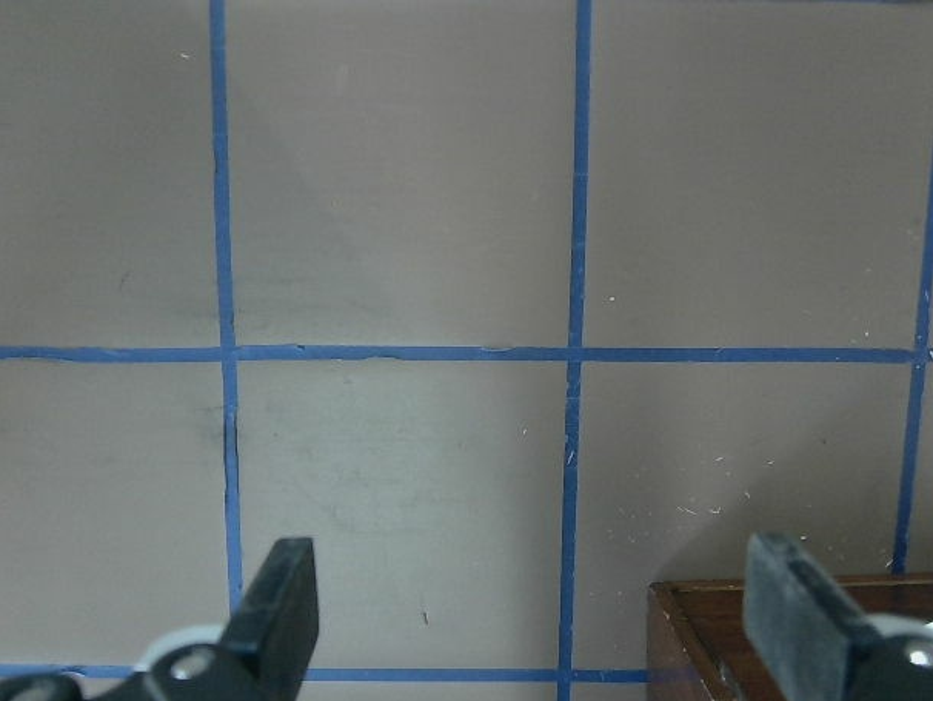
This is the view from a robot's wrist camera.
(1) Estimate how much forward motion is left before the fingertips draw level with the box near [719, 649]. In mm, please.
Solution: 241 mm.
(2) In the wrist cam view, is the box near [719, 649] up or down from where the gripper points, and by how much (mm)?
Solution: 182 mm down.
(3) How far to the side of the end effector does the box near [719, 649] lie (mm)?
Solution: 127 mm to the right.
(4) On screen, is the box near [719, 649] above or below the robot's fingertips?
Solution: Below.
